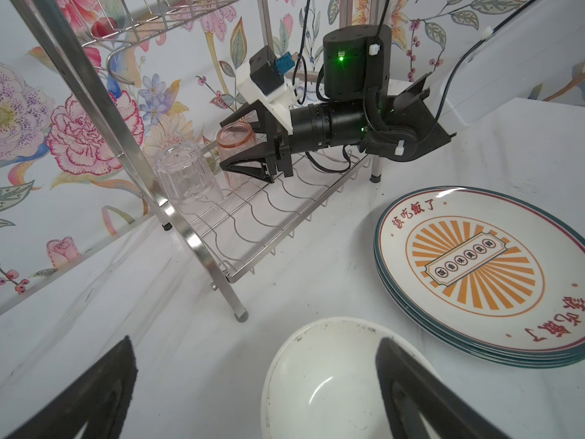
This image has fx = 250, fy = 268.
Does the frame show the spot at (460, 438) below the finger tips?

Yes.

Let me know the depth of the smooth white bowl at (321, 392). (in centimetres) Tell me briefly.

Somewhere near 20.3 centimetres.

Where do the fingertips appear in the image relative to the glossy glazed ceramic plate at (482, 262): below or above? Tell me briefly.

The fingertips appear below the glossy glazed ceramic plate at (482, 262) in the image.

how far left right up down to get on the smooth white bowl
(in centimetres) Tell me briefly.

5.6 centimetres right and 12.7 centimetres down.

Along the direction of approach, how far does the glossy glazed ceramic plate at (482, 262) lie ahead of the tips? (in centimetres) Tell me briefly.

The glossy glazed ceramic plate at (482, 262): 16.1 centimetres.

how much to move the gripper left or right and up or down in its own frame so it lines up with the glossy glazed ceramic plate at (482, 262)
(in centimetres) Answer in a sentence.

It's 25.9 centimetres right and 8.4 centimetres down.

